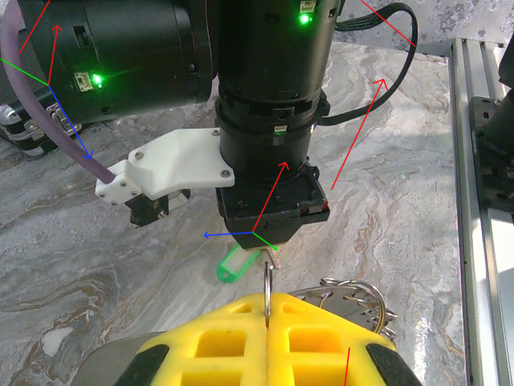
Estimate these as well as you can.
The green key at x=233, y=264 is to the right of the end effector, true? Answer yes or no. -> no
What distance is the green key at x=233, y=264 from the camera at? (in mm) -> 258
